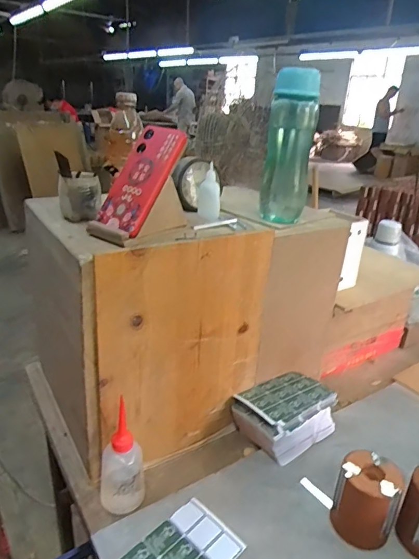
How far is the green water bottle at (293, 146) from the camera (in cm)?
68.1
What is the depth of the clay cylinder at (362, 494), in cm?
57.1
